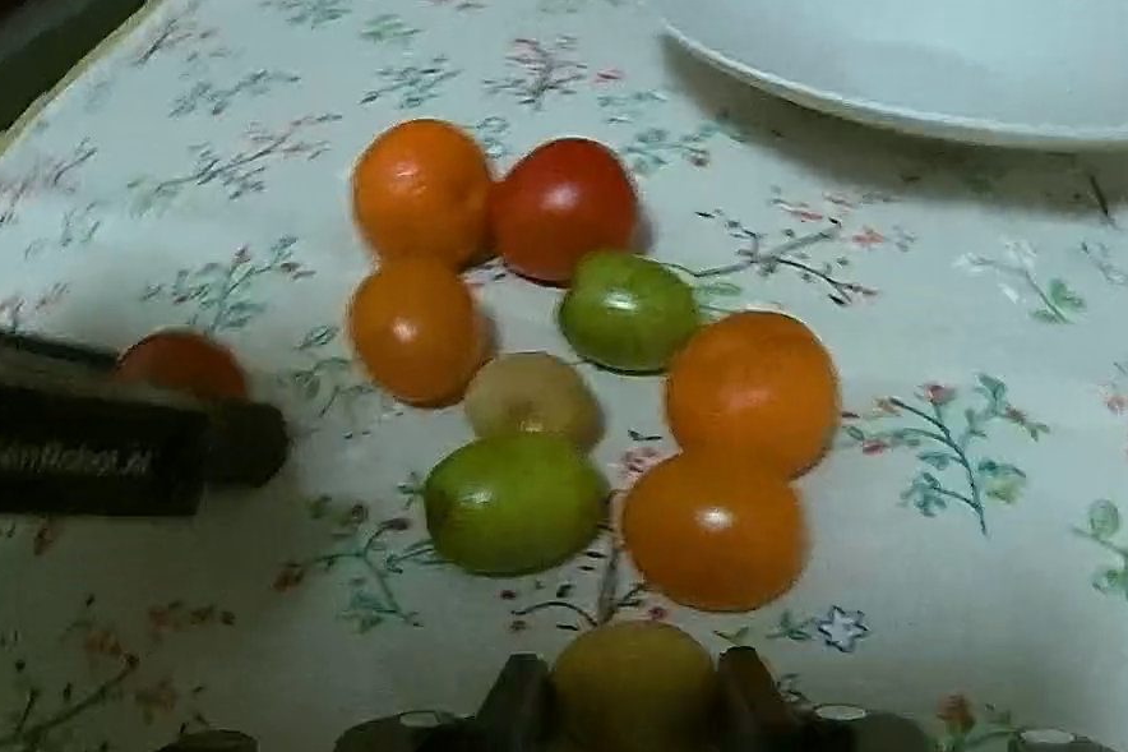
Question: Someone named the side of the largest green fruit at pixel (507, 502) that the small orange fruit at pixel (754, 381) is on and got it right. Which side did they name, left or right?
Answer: right

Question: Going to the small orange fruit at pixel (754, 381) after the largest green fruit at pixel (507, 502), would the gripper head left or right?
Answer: right

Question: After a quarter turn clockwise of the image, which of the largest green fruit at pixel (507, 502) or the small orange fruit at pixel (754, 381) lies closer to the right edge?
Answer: the small orange fruit

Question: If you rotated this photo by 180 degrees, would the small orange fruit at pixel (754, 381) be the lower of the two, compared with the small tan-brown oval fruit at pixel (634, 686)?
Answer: yes

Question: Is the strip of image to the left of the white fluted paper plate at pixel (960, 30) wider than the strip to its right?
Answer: yes

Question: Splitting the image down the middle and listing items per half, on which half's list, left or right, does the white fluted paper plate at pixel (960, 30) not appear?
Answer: left

